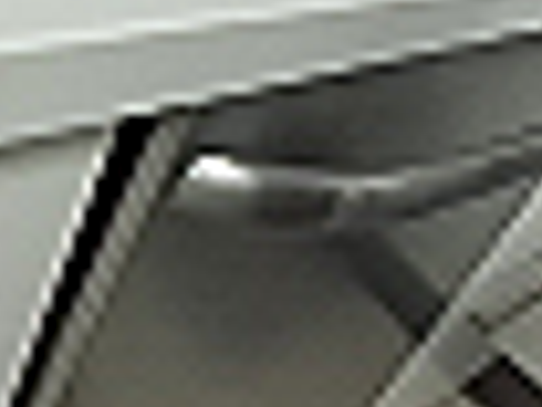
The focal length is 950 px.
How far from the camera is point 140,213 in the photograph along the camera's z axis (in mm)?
426

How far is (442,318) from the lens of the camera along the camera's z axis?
43.17 inches

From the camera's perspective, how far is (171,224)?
1.478 ft

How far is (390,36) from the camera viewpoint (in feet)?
1.438

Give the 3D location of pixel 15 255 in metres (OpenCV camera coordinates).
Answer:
(-0.110, 0.023, 0.404)

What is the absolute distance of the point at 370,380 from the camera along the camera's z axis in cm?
105.8

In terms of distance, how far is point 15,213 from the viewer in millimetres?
383

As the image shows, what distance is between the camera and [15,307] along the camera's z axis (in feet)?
1.418

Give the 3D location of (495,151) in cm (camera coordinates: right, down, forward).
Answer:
(12.7, -3.1, 56.0)

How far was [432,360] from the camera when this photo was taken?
4.079 ft

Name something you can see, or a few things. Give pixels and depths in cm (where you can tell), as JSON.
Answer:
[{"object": "curved bar handle", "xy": [411, 193], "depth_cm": 49.9}, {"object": "dishwasher", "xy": [244, 370]}]
